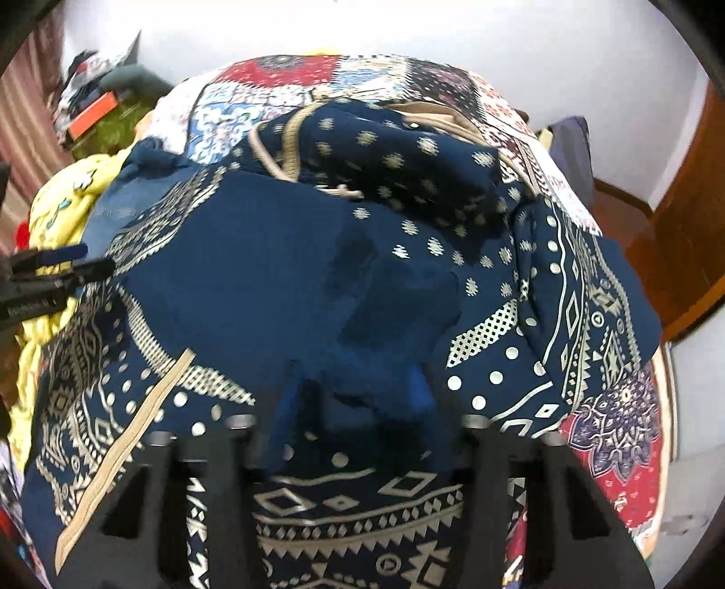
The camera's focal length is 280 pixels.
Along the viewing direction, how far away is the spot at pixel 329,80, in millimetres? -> 388 millimetres
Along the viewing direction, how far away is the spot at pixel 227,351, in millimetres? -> 143 millimetres
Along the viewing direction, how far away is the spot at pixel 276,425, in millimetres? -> 74 millimetres
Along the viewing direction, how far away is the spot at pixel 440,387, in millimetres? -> 90 millimetres
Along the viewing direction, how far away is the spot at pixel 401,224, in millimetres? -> 171 millimetres
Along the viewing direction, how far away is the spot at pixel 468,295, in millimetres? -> 159 millimetres
